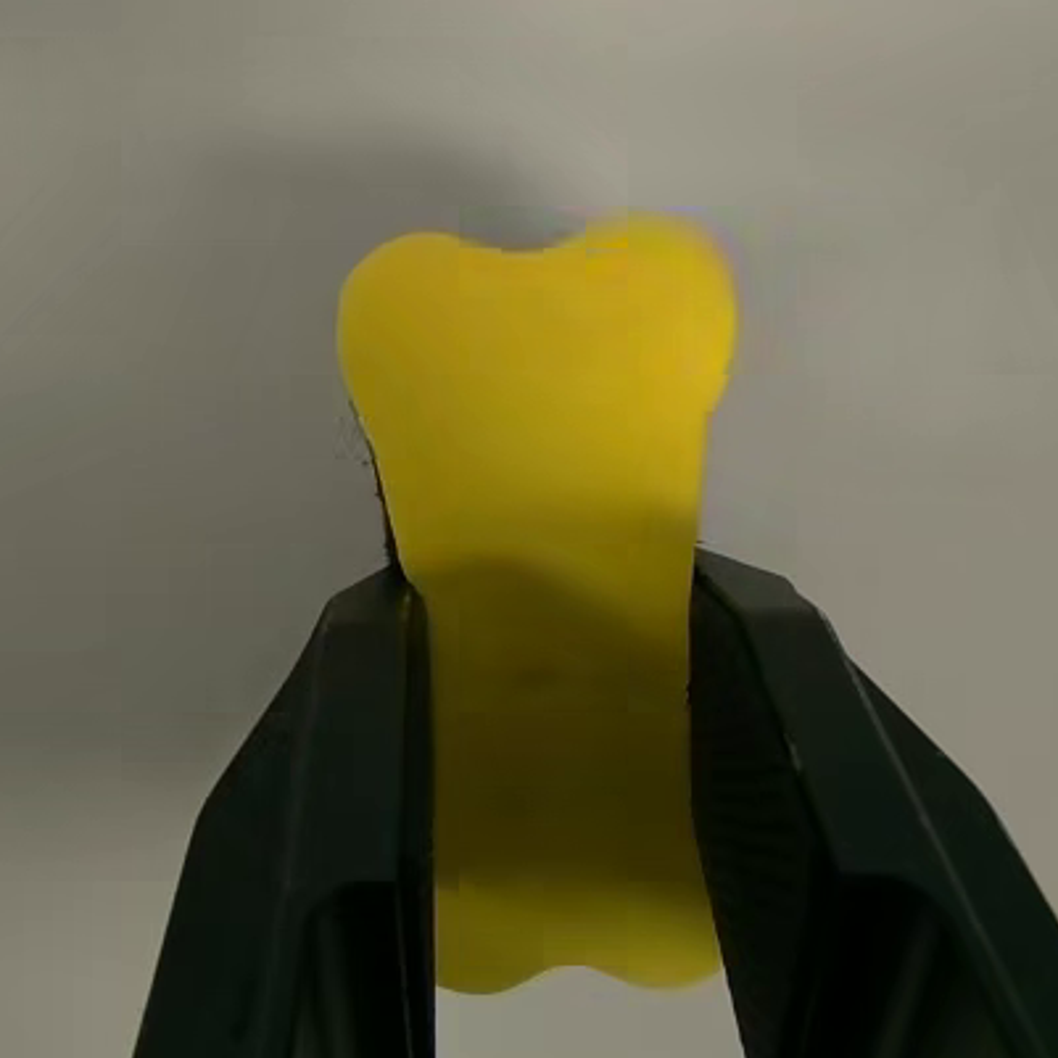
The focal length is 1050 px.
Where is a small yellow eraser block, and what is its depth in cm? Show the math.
Location: (547, 584)
Opposite edges: (534, 249), (555, 966)
Size in the image = sqrt((555 - 534)^2 + (966 - 249)^2) = 717 px
Physical size ≈ 6.0 cm
Distance = focal length * physical size / size in the image = 1050 * 6.0 / 717 = 8.8 cm
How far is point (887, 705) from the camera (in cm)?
7.0
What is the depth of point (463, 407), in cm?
8.5
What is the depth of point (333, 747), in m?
0.068
